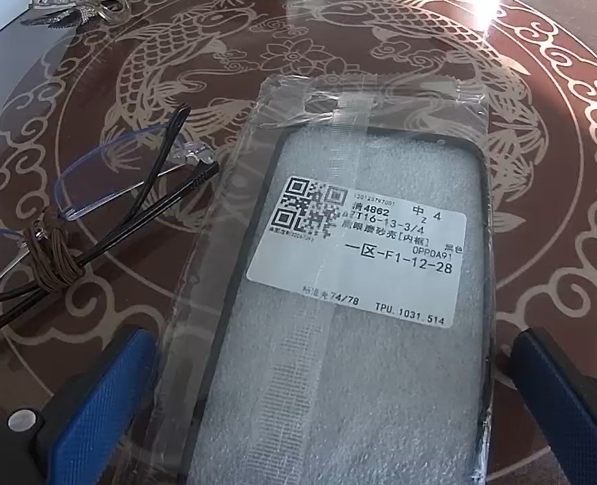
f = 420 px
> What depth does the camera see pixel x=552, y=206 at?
5.3 in or so.
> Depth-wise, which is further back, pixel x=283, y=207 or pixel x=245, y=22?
I think pixel x=245, y=22.
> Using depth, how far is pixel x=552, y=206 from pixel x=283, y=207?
The distance is about 3.9 in.
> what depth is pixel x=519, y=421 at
The camera is 3.9 in from pixel x=519, y=421.
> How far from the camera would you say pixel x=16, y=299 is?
5.1 in or so.
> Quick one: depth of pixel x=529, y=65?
I'd estimate 7.2 in.
